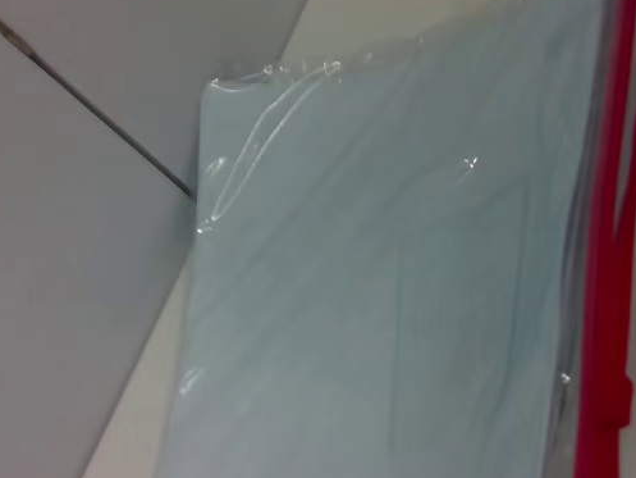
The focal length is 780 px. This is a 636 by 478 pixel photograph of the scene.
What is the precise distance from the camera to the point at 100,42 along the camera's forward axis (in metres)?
0.351

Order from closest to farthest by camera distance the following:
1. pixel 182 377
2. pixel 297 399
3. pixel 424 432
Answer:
pixel 424 432 < pixel 297 399 < pixel 182 377

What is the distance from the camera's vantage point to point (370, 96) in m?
0.383

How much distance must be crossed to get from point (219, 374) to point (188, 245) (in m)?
0.085

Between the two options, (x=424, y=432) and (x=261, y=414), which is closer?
(x=424, y=432)

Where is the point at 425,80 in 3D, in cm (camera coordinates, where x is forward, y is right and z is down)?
(36.8, 5.0, -7.4)

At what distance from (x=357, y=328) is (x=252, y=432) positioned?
2.43 inches

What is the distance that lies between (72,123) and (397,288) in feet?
0.523

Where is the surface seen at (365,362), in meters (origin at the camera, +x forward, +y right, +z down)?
(0.308, 0.019, 0.049)

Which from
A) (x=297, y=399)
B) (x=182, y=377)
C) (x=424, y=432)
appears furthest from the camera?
(x=182, y=377)

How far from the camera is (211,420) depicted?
13.26 inches

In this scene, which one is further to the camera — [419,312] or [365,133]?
[365,133]

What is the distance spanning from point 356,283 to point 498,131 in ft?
0.282

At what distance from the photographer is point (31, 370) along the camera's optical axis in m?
0.339

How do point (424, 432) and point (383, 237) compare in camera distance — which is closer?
point (424, 432)

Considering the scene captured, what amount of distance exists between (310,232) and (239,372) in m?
0.071

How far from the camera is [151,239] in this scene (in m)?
0.385

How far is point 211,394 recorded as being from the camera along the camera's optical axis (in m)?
0.344

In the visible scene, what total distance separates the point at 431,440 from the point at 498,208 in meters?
0.094

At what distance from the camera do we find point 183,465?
1.095 ft

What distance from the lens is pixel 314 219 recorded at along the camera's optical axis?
36.2 cm

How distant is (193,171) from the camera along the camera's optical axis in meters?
0.404

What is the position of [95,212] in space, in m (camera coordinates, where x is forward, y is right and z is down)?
(0.358, -0.103, -0.012)
